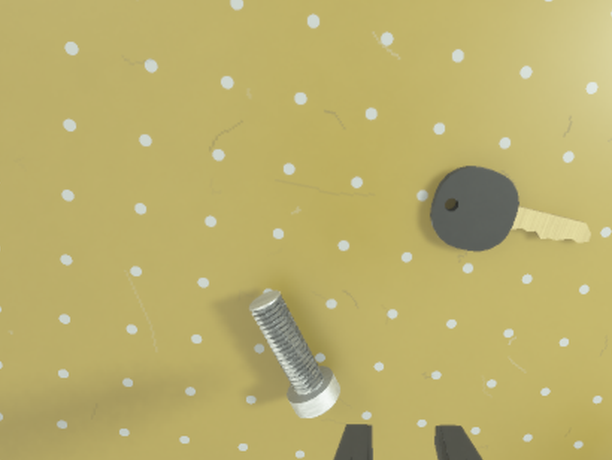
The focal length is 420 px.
1. Range to pixel (99, 88)?
[A] 11.9 cm [B] 6.0 cm
A
2. What is the true 3D distance from the bolt at pixel (294, 357) to the key at pixel (491, 212)?
[A] 7.2 cm [B] 15.2 cm
A
3. The bolt at pixel (294, 357): more than 30 cm from the lens or not?
[A] Yes [B] No
B
4. dist pixel (99, 88) to pixel (611, 54)?
[A] 13.8 cm [B] 7.0 cm [C] 27.2 cm [D] 3.6 cm
A
5. Pixel (539, 384) farther than pixel (611, 54) by?
3.3 cm
6. Checking: how far is the key at pixel (491, 212) from my camera right now?
[A] 11.6 cm [B] 8.1 cm
A
